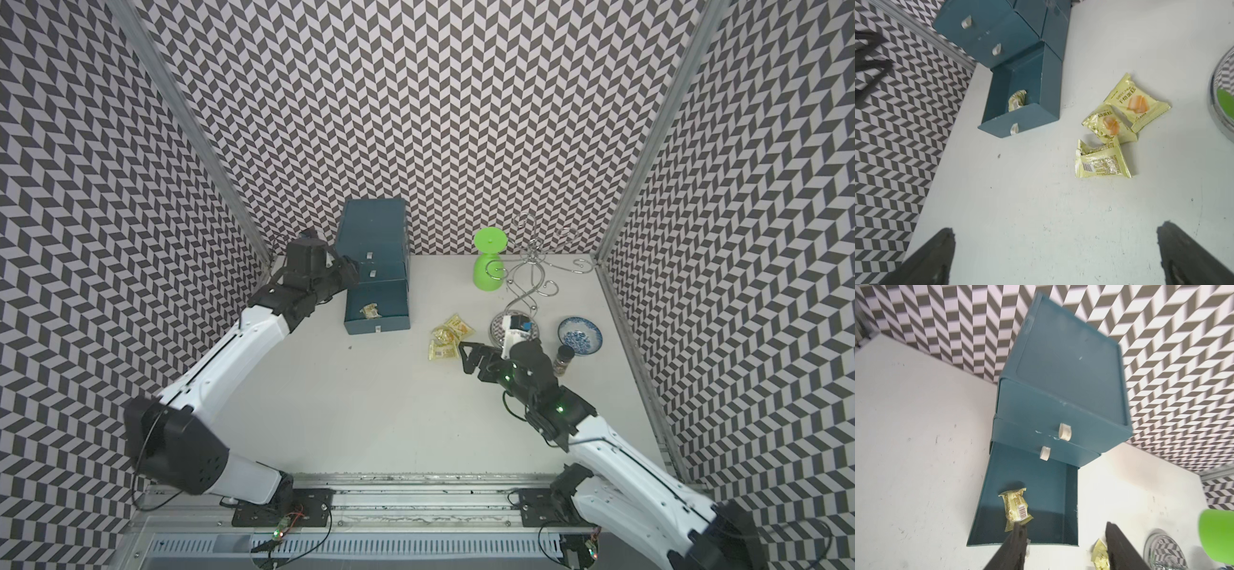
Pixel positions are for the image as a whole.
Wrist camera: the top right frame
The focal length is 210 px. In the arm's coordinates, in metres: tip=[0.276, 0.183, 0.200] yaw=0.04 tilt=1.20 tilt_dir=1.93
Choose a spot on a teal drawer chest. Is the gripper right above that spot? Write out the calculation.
Teal drawer chest: pixel (988, 13)
Going straight down, the gripper lands at: (1161, 257)
Gap right in the image ≈ -0.151 m
Gap up in the image ≈ 0.359 m
Image right, in the arm's axes = (cos(yaw), sin(yaw)) = (cos(0.04), sin(0.04)) = (0.999, 0.040)
Image up, in the arm's axes = (-sin(yaw), cos(yaw)) = (-0.040, 0.999)
Move = gap right × image right + gap up × image up = -0.151 × (0.999, 0.040) + 0.359 × (-0.040, 0.999) = (-0.165, 0.353) m
Target = tip + move = (0.276, 0.183) + (-0.165, 0.353) = (0.111, 0.536) m
Length of the move = √((-0.165)² + 0.353²) = 0.390 m
Lined up (within 0.02 m)? 0.390 ≥ 0.02, so no
